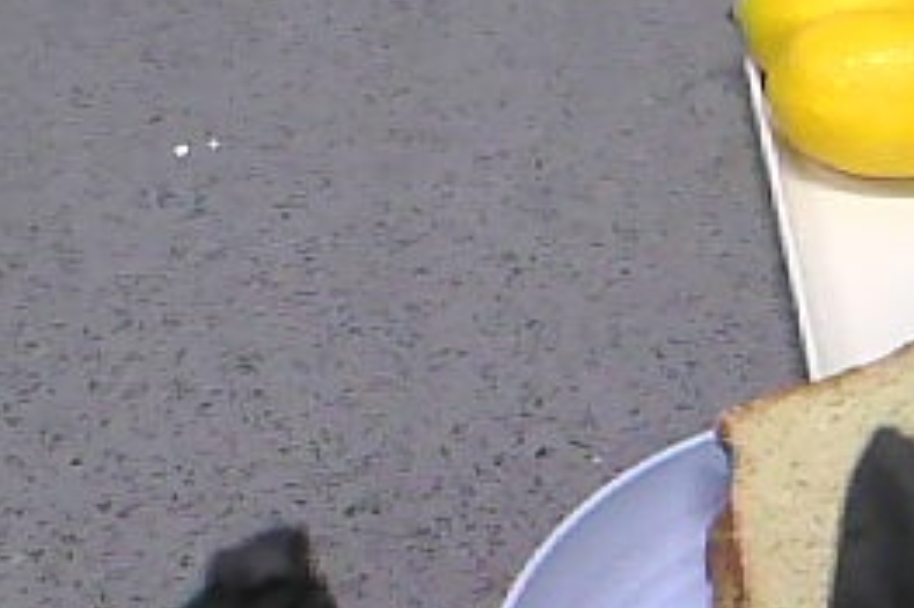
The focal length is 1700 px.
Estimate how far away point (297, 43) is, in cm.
67.6
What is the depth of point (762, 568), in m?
0.346
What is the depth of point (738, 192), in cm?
59.6
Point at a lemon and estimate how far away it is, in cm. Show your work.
Position in the image: (884, 95)
Edge pixels: (887, 15), (887, 175)
Apparent span = 175 − 15 = 160 px
True span ≈ 5.5 cm
Depth = focal length × true span ÷ apparent span = 1700 × 5.5 ÷ 160 = 58.4 cm
